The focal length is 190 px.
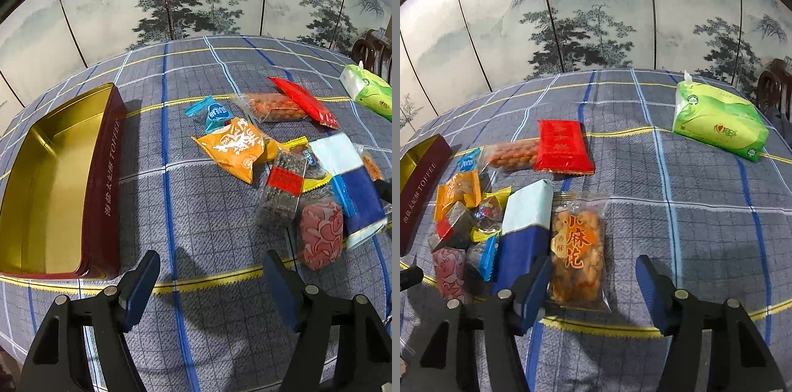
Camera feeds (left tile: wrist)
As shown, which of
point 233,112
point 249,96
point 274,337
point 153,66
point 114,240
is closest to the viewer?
point 274,337

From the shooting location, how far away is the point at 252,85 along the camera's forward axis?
0.236m

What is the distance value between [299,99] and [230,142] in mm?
130

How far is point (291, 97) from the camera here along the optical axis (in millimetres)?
196

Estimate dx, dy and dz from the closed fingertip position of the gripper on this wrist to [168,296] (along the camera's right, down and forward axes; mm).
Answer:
(-34, 38, 2)

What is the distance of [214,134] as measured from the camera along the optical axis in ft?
0.521

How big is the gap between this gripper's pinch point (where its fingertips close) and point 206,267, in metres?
0.018

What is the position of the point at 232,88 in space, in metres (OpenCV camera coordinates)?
(0.050, -0.159, 0.235)

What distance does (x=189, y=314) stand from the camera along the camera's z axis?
122mm

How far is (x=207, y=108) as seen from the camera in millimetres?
187

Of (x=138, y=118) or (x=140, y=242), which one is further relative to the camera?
(x=138, y=118)

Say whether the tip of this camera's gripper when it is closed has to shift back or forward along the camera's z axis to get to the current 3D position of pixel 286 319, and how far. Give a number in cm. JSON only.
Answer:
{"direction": "back", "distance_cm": 6.5}

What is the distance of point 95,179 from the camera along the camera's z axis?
13.4 cm

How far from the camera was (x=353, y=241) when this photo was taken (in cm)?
12.1

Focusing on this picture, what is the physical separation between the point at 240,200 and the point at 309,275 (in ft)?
0.299

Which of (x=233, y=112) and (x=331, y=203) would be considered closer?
(x=331, y=203)

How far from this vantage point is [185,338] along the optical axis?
0.368ft

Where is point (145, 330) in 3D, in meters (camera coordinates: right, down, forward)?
(-0.043, 0.107, 0.117)

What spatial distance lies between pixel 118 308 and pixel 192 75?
31.8 cm

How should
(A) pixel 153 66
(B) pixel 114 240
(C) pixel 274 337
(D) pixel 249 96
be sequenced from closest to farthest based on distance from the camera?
(C) pixel 274 337 → (B) pixel 114 240 → (D) pixel 249 96 → (A) pixel 153 66

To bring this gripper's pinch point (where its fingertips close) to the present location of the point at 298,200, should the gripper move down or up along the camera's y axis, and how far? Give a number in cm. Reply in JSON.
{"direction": "up", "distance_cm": 3.9}

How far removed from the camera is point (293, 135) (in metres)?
0.187

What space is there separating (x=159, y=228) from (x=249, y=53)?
390mm

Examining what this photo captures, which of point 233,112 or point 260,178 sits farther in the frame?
point 233,112

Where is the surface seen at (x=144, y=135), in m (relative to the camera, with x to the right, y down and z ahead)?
(-0.062, -0.071, 0.206)

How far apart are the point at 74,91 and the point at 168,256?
43.7 centimetres

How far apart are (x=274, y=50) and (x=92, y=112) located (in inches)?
16.03
